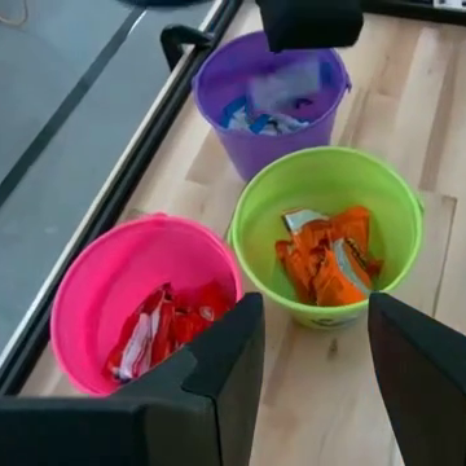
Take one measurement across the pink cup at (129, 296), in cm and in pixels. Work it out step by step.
True size ≈ 14.3 cm
Edge pixels: (54, 352), (214, 235)
Size in pixels = sqrt((214 - 54)^2 + (352 - 235)^2) = 198 px
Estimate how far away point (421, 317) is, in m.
0.089
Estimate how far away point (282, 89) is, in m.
0.491
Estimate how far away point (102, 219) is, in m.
0.469
